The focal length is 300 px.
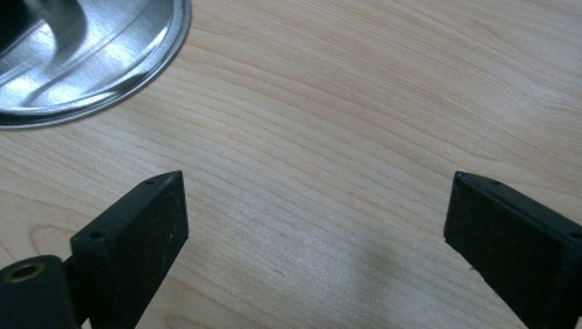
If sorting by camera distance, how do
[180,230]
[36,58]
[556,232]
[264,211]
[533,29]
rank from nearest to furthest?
[556,232], [180,230], [264,211], [36,58], [533,29]

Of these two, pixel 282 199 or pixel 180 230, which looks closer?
pixel 180 230

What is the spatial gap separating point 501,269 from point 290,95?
0.12 m

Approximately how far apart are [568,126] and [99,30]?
25.3 centimetres

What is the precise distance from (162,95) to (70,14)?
7.0cm

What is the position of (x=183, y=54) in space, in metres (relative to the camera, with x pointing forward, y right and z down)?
(0.162, -0.059, -0.060)

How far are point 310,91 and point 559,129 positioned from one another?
131 millimetres

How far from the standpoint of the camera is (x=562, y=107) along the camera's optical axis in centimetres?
16.1

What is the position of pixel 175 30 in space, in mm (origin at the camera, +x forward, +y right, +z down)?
(165, -64, -74)

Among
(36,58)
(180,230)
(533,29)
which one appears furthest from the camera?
(533,29)

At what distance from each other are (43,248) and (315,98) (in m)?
0.13

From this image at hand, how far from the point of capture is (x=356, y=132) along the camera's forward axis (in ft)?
0.48

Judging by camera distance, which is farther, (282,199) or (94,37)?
(94,37)

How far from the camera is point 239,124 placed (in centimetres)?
14.5

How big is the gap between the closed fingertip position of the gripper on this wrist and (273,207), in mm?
26

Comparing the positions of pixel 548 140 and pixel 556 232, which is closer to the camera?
pixel 556 232

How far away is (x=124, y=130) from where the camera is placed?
14.0cm

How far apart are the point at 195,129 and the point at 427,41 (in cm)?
14.4

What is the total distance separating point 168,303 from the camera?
0.11m

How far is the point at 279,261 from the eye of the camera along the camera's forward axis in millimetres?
119

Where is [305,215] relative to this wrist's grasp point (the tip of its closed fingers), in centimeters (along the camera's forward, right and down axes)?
(1.5, -0.2, 1.6)

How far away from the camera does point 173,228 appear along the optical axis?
0.08 meters

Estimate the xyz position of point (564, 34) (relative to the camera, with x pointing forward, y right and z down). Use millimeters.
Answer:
(187, 172, -81)

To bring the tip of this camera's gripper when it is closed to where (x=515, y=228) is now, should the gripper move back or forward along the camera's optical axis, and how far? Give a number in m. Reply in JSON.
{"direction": "back", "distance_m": 0.046}

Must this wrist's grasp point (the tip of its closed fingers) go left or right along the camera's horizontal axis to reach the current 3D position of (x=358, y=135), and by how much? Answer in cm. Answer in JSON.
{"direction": "right", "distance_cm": 2.5}

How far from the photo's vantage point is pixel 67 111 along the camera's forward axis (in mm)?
141

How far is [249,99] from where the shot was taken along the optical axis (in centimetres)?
15.2
